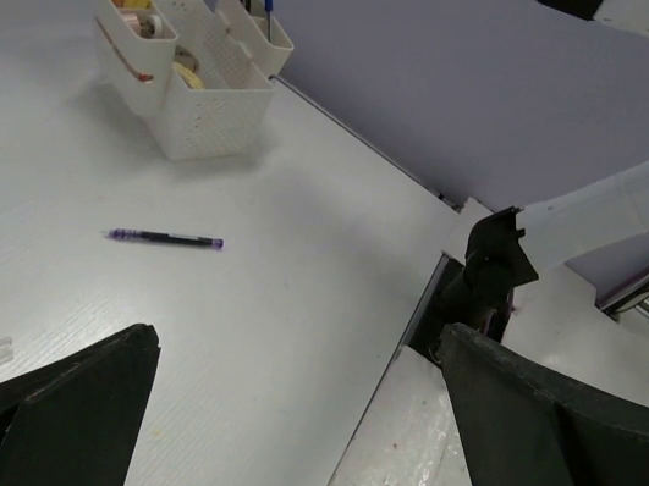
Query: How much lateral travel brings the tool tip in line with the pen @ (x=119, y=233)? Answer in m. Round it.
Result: 0.19 meters to the left
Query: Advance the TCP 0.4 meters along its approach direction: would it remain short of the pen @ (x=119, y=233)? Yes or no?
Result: no
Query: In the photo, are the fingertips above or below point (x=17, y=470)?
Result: above
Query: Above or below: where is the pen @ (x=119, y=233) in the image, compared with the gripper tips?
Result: above
